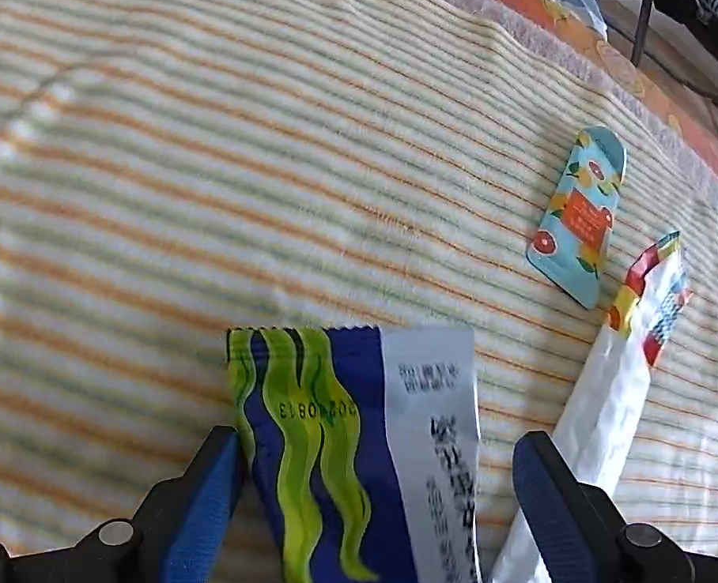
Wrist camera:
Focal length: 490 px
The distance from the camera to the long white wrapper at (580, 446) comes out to 149 mm.
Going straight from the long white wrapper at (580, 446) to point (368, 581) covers 90 mm.
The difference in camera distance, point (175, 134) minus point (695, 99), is -1120 mm.
